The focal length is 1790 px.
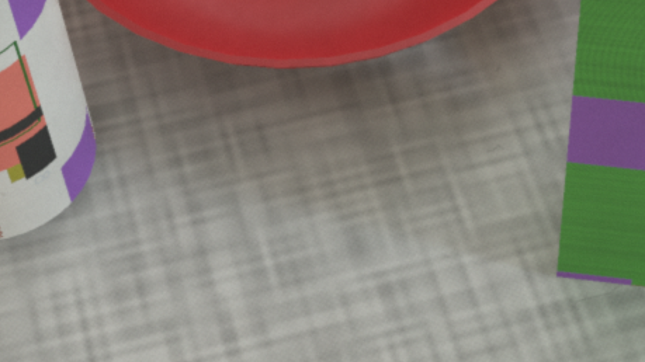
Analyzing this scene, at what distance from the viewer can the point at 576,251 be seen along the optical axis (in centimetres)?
51.0

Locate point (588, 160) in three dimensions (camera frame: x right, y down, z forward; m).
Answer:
(0.071, -0.005, 0.474)

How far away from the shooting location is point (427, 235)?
1.756ft

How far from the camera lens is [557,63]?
1.871 feet

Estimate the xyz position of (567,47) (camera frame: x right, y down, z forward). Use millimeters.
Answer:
(79, -43, 574)

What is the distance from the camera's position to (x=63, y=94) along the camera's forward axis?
51.4 centimetres

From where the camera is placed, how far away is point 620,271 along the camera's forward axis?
51.5cm

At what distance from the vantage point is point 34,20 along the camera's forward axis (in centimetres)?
48.3

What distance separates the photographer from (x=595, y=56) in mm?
439

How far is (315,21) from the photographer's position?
58.1 centimetres

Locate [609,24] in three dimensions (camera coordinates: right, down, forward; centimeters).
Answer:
(6.9, -3.8, 42.8)

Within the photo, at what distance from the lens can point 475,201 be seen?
1.776ft
